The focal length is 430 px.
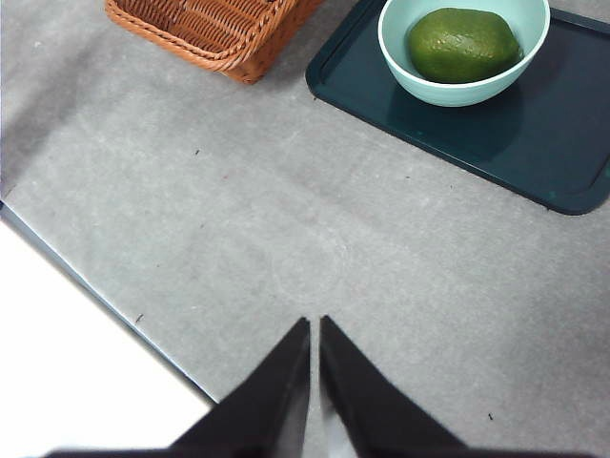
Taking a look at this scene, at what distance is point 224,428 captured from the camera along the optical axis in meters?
0.07

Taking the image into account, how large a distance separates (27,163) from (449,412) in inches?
18.43

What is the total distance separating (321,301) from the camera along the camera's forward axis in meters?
0.33

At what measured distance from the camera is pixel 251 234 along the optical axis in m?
0.36

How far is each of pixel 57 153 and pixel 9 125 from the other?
0.302ft

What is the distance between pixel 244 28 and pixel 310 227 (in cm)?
23.0

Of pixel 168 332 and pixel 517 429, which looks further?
pixel 168 332

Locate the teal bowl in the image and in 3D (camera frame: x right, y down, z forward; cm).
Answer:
[457,93], at (10.3, -9.5, 30.6)

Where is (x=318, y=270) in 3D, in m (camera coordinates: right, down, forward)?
(0.005, 0.033, 0.335)

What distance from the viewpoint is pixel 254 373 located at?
90 mm

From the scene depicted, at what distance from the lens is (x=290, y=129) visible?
0.39 m

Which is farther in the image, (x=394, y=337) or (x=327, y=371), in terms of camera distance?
(x=394, y=337)

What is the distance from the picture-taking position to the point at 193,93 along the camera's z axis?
0.44 metres

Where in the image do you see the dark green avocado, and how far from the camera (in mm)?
(464, 45), 318 mm

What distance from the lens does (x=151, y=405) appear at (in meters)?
0.33

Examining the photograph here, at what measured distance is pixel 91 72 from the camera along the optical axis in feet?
1.59

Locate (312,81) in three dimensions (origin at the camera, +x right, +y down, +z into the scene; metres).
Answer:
(0.000, -0.136, 0.401)

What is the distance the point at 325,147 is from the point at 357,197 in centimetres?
5.8

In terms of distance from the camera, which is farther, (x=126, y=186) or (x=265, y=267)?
(x=126, y=186)
